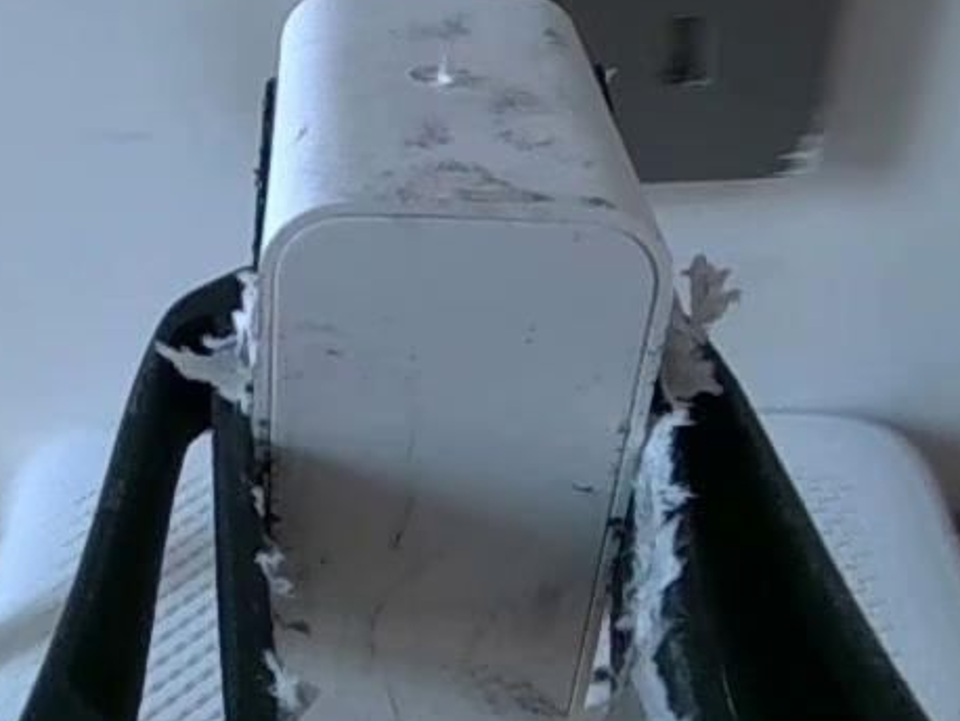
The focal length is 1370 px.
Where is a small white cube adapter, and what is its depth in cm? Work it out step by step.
Position in the image: (457, 323)
Edge pixels: (256, 371), (652, 387)
Span in pixels = √((652 - 256)² + (387 - 371)²) = 396 px
Actual span ≈ 2.9 cm
Distance from the camera = focal length · actual span / span in pixels = 1370 · 2.9 / 396 = 10.0 cm
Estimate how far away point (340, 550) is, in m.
0.11
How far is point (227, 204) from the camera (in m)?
0.28
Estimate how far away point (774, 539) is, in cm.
9.2
